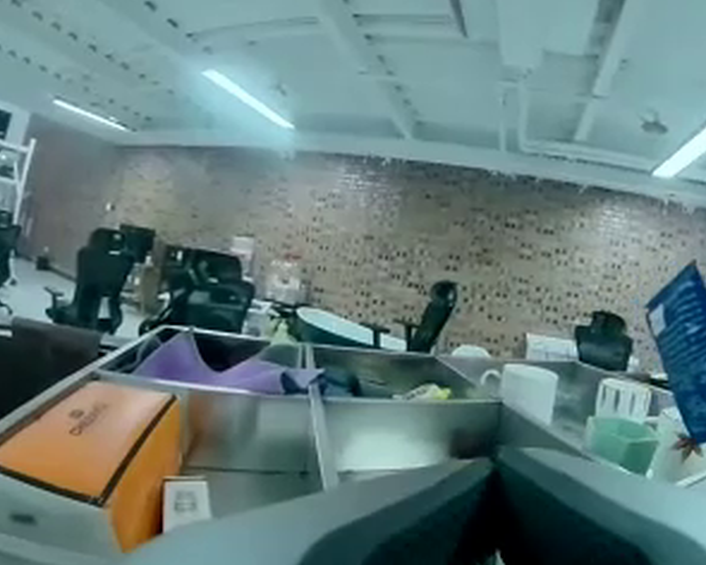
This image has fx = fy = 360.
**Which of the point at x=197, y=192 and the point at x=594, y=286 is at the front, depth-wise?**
The point at x=594, y=286 sits closer.

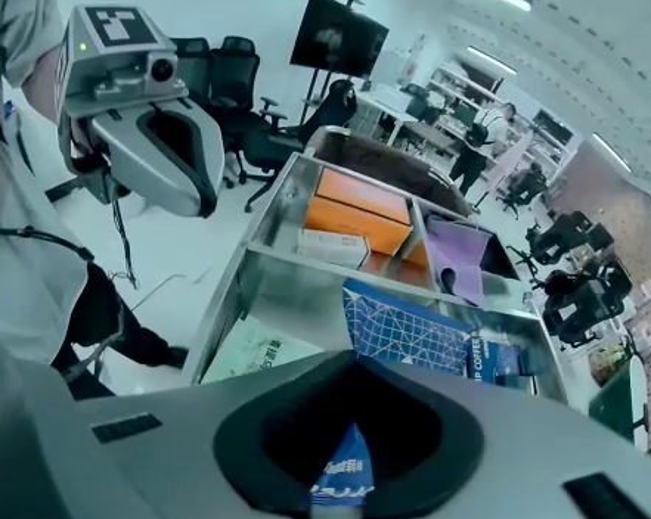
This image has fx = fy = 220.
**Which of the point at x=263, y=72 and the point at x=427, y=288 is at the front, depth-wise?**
The point at x=427, y=288 sits closer.

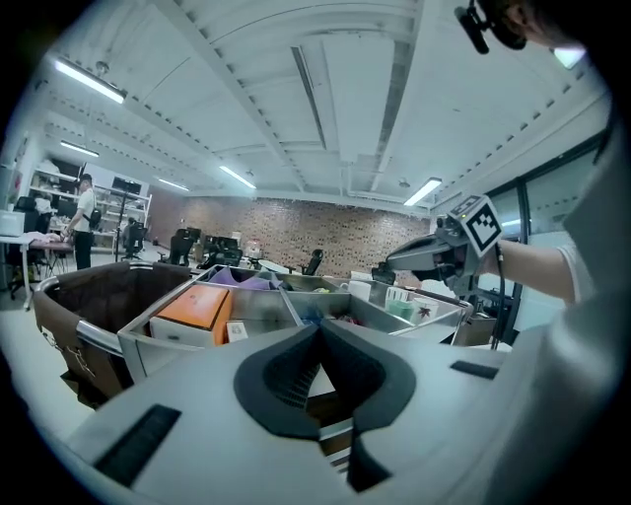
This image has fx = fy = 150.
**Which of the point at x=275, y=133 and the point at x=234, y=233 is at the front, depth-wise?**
The point at x=275, y=133 sits closer.

